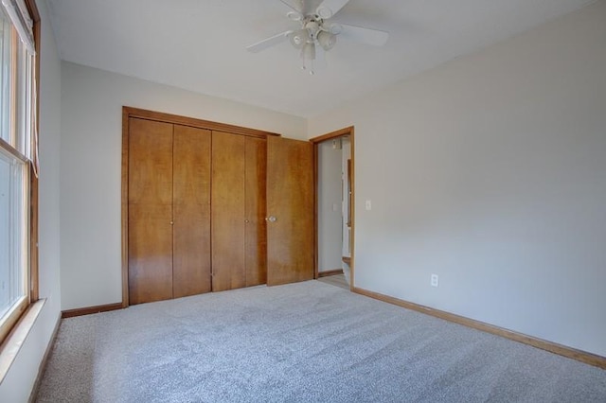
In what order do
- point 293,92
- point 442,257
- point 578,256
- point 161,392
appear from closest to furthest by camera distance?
1. point 161,392
2. point 578,256
3. point 442,257
4. point 293,92

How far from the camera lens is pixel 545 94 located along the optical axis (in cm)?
219

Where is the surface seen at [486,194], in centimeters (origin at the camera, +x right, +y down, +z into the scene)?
(159, -6, 251)

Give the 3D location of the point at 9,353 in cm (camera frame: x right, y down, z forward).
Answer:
(-119, 62, 117)

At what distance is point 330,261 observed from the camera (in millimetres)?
4648

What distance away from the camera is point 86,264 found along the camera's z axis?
2869mm

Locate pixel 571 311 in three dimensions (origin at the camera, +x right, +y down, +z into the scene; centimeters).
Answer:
(190, 78, 205)

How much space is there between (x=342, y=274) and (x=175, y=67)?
3628 mm

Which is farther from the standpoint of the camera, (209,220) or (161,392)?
(209,220)

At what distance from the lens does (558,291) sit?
2.12 metres

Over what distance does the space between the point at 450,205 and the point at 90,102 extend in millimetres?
3699

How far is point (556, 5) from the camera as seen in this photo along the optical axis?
6.55ft

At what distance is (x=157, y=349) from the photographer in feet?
6.97

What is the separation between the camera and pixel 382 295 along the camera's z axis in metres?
3.34

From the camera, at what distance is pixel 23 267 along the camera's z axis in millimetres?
1641

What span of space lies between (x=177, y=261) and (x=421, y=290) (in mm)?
2722

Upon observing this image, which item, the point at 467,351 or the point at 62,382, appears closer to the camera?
the point at 62,382

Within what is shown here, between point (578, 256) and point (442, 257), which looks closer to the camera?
point (578, 256)

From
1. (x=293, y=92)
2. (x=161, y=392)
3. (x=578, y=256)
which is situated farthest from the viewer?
(x=293, y=92)

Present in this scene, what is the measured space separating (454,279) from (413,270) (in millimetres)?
434

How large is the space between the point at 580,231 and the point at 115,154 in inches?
162

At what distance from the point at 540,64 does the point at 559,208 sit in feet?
3.64

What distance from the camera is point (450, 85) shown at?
2.78 m
